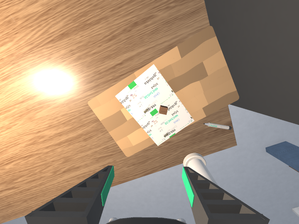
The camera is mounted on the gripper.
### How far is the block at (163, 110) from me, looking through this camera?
I'd say 38.2 centimeters.

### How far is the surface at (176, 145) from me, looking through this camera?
I'd say 47.9 centimeters.

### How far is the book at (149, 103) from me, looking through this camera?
I'd say 40.0 centimeters.

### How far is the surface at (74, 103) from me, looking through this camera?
I'd say 43.2 centimeters.

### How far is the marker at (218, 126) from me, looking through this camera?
I'd say 44.4 centimeters.

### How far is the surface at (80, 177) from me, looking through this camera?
I'd say 51.9 centimeters.

